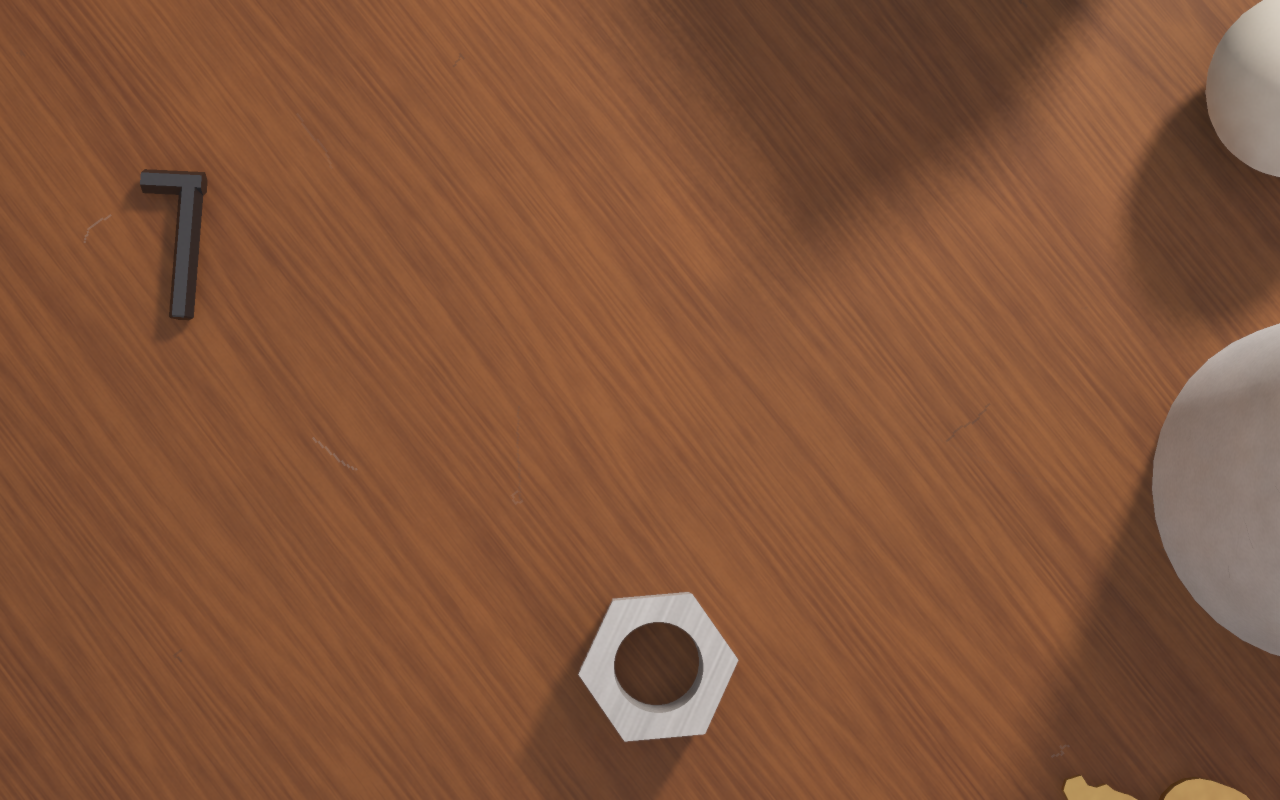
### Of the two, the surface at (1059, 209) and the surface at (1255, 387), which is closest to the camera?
The surface at (1255, 387).

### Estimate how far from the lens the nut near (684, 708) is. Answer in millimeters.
333 millimetres.

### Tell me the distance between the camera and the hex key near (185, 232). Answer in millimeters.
354 millimetres.

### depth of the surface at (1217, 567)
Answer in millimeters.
330 millimetres.

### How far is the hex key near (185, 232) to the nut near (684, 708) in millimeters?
166 millimetres.

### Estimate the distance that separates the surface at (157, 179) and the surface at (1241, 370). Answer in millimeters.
260 millimetres.

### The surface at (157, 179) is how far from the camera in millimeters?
355 millimetres.

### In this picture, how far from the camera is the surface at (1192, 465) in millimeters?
334 millimetres.

